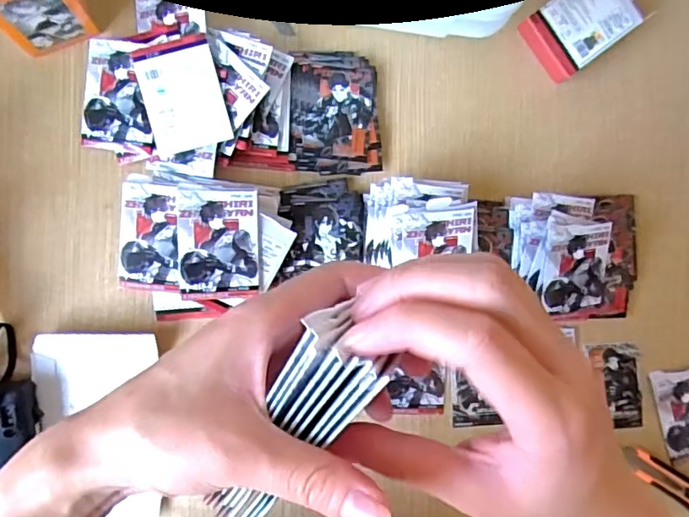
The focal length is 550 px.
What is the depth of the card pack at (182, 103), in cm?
53.8
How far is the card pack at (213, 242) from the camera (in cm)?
53.0
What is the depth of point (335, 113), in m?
0.582
